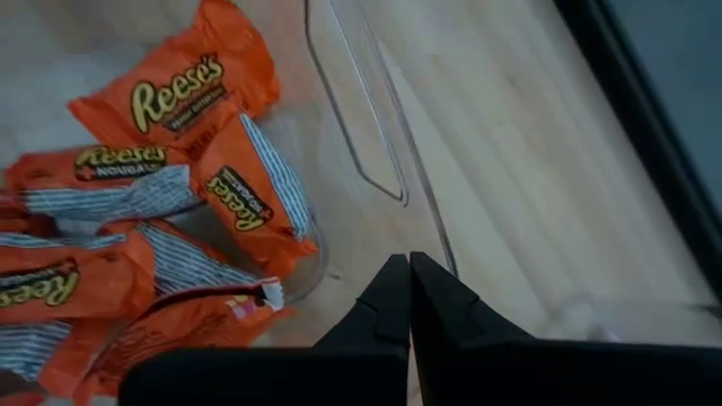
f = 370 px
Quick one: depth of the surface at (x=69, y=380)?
about 134 millimeters
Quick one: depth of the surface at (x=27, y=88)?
about 162 millimeters
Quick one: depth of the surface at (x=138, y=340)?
about 137 millimeters
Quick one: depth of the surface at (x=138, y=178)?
about 146 millimeters
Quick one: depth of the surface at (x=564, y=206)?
about 246 millimeters
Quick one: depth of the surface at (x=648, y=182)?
about 270 millimeters
